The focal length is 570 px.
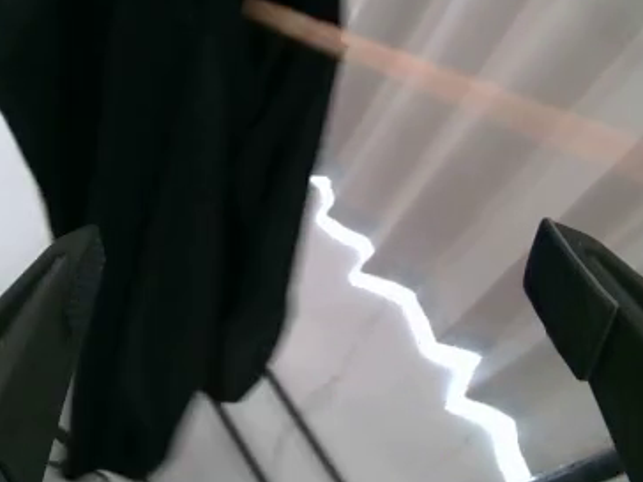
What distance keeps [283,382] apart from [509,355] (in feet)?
1.716

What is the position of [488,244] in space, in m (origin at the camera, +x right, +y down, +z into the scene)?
(0.368, 0.008, 1.310)

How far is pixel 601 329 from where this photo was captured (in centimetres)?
12.8

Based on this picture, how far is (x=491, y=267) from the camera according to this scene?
132.2 cm

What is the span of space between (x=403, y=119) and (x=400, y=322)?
498mm

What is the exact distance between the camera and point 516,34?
111.3cm

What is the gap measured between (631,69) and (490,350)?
2.260 ft

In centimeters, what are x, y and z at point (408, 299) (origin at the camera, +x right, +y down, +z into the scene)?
(22.1, 15.0, 150.2)

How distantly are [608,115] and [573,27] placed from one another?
166 millimetres

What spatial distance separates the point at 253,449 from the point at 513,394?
2.046 ft

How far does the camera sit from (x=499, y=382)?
1.368 metres

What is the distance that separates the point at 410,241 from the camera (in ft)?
4.837

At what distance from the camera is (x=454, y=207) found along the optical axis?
4.413 ft

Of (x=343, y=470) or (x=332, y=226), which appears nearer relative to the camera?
(x=343, y=470)

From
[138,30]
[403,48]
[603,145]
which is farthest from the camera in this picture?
[403,48]

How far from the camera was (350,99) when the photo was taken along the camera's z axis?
1468 mm

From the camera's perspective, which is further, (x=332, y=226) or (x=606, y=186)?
(x=332, y=226)

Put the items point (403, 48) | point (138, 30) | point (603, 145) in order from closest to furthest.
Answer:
1. point (138, 30)
2. point (603, 145)
3. point (403, 48)

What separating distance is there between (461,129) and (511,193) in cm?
17.2

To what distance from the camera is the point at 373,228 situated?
5.117 feet

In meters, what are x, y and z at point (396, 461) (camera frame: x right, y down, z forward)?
(0.160, 0.480, 1.245)

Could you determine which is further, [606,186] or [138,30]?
[606,186]

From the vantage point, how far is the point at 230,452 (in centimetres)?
112.5
